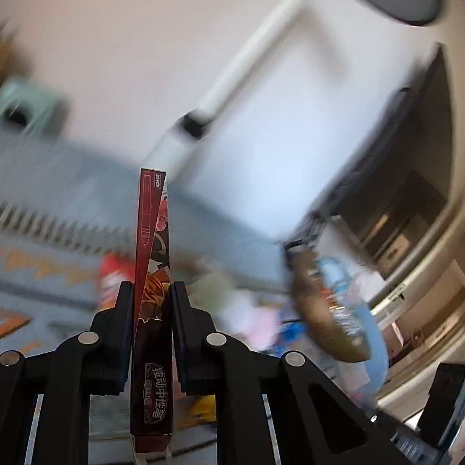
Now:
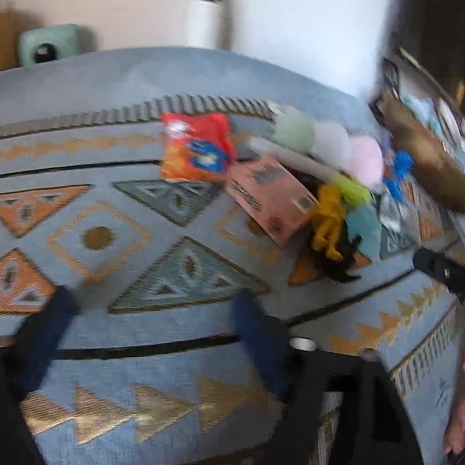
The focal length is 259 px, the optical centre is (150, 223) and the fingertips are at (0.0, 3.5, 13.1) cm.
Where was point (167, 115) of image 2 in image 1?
[110, 251]
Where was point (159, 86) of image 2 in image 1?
[108, 210]
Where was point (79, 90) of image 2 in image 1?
[33, 180]
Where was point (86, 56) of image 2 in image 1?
[53, 141]
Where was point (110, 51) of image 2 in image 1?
[76, 149]
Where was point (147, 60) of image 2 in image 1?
[106, 173]
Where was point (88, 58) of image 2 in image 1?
[54, 145]
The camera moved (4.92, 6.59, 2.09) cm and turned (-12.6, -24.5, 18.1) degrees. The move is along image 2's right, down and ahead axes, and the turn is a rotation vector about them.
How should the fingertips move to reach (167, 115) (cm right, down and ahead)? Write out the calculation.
In image 1: (110, 251)
Lens distortion: too large to triangulate
Estimated depth ~ 19.8 cm
Right of the camera ~ 1.4 cm
Down from the camera ~ -8.9 cm
Offset = (right, down, depth) - fingertips = (1.4, -8.9, 19.8) - (0.0, 3.5, 13.1) = (1.4, -12.4, 6.7) cm
Would the fingertips close on that exact spot? no
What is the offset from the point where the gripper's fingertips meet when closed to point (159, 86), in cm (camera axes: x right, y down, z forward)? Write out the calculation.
In image 1: (108, 210)
Lens distortion: too large to triangulate
Estimated depth ~ 24.4 cm
Right of the camera ~ 0.9 cm
Down from the camera ~ -14.4 cm
Offset = (right, down, depth) - fingertips = (0.9, -14.4, 24.4) - (0.0, 3.5, 13.1) = (0.9, -17.9, 11.3) cm
Would the fingertips close on that exact spot? no
